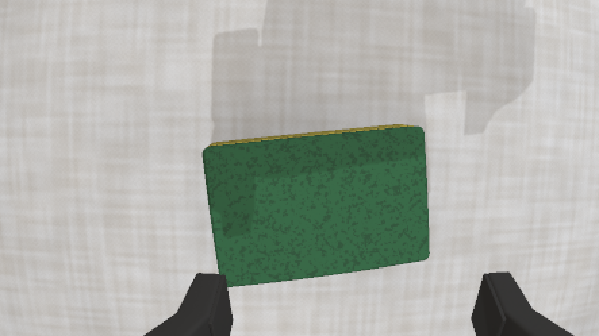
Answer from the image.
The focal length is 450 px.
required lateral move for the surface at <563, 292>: right
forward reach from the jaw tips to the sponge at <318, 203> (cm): 4.1
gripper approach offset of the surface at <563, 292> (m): 0.065
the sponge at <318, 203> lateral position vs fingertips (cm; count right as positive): -1.3
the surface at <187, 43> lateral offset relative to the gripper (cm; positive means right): -6.9
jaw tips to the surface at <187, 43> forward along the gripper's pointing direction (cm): 8.0
